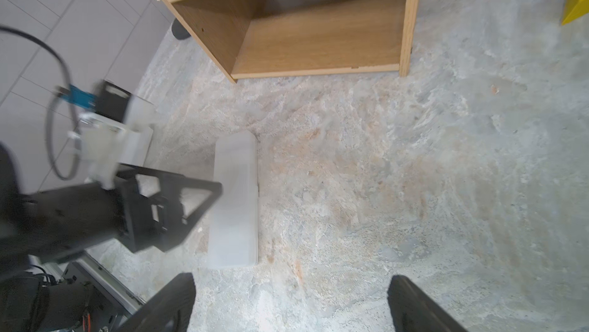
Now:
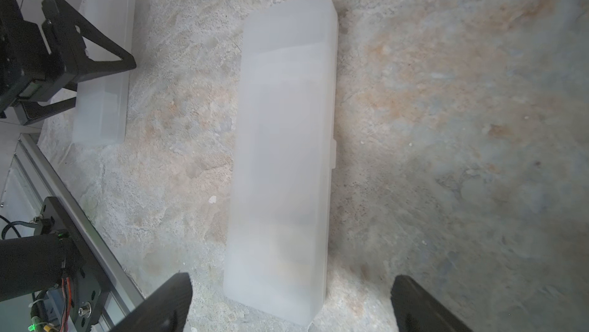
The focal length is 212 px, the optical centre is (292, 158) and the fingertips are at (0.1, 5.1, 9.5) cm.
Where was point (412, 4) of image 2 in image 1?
[281, 131]
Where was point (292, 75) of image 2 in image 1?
[237, 162]
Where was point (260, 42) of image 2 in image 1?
[223, 150]
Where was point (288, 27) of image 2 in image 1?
[234, 143]
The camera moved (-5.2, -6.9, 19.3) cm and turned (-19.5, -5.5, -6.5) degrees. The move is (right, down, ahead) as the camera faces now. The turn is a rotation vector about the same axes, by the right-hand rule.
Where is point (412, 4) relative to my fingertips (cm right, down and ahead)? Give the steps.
In image 1: (281, 131)
Lens distortion: small
Corrected for the turn = (281, 131) rotated by (19.5, 5.5, 6.5) degrees = (309, 51)
Shift in x = 309 - 412 = -103 px
Pixels from centre = 309 - 292 = 17 px
Depth = (focal length · move right - pixels from centre · move ahead) / shift = (212 · (-5.2) - 17 · 19.3) / (-103) = (-1102.4 - 328.1) / (-103) = -1430.5 / (-103) = 13.9 cm
Right of the camera ≈ 7.9 cm
Down from the camera ≈ -9.4 cm
From the fingertips = (right, down, depth) - fingertips = (7.9, -9.4, 13.9) - (0.1, 5.1, 9.5) = (7.8, -14.5, 4.4) cm
If I closed now, would that point be between the fingertips? no
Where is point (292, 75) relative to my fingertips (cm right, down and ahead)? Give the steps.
In image 1: (237, 162)
Lens distortion: small
Corrected for the turn = (237, 162) rotated by (19.5, 5.5, 6.5) degrees = (260, 83)
Shift in x = 260 - 292 = -32 px
Pixels from centre = 260 - 292 = -32 px
Depth = (focal length · move right - pixels from centre · move ahead) / shift = (212 · (-5.2) - (-32) · 19.3) / (-32) = (-1102.4 - (-617.6)) / (-32) = -484.8 / (-32) = 15.2 cm
Right of the camera ≈ 0.0 cm
Down from the camera ≈ -5.5 cm
From the fingertips = (right, down, depth) - fingertips = (0.0, -5.5, 15.2) - (0.1, 5.1, 9.5) = (-0.1, -10.6, 5.7) cm
If I closed now, would that point be between the fingertips? no
